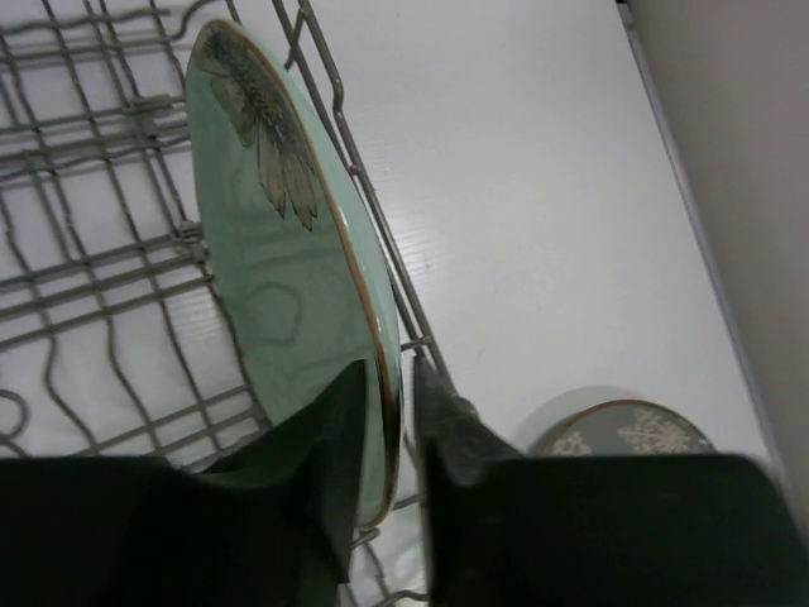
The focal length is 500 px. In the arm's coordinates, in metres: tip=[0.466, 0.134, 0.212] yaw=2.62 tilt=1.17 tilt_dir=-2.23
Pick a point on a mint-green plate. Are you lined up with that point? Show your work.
Mint-green plate: pixel (276, 144)
Where the gripper would land if lowered straight down: (389, 371)
Offset right in the picture ≈ -0.036 m
Offset up in the picture ≈ 0.077 m
Picture right, in the arm's axes = (cos(yaw), sin(yaw)) = (cos(2.62), sin(2.62)) = (-0.867, 0.498)
Picture up, in the arm's axes = (-sin(yaw), cos(yaw)) = (-0.498, -0.867)
Move = offset right · picture right + offset up · picture up = -0.036 · (-0.867, 0.498) + 0.077 · (-0.498, -0.867) = (-0.007, -0.085) m
Target = tip + move = (0.466, 0.134) + (-0.007, -0.085) = (0.459, 0.049) m
Distance to move = √((-0.007)² + (-0.085)²) = 0.085 m
Lined up (within 0.02 m)? 0.085 ≥ 0.02, so no
